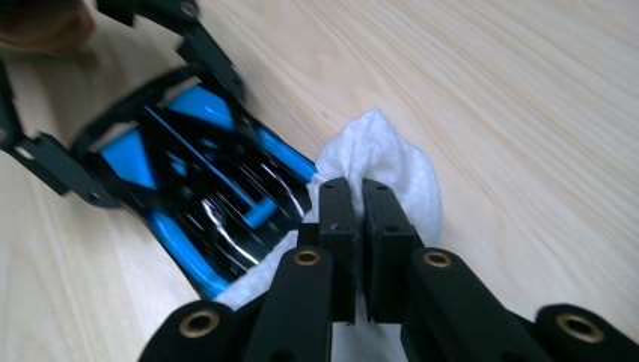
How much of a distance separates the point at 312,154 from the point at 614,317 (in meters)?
0.135

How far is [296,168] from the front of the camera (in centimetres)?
11.7

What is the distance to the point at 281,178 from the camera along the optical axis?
4.61 inches

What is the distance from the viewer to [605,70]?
184mm

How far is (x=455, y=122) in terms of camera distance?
16.9 centimetres

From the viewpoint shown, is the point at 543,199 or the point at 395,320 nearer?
the point at 395,320

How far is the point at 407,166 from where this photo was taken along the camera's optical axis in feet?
0.329

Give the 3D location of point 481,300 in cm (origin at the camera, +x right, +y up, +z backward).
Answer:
(2.7, -2.0, -5.4)

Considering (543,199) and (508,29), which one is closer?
(543,199)

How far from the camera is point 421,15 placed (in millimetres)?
216

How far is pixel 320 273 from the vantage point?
0.062 metres

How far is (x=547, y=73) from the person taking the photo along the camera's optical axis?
0.605 feet

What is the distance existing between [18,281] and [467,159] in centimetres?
20.4

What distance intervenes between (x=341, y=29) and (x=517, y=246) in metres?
0.162

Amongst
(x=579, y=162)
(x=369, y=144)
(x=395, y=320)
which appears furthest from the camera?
(x=579, y=162)

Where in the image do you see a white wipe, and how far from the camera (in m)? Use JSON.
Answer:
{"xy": [392, 165], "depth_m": 0.098}

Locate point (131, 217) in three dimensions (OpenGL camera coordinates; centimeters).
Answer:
(-8.5, -1.7, -14.9)
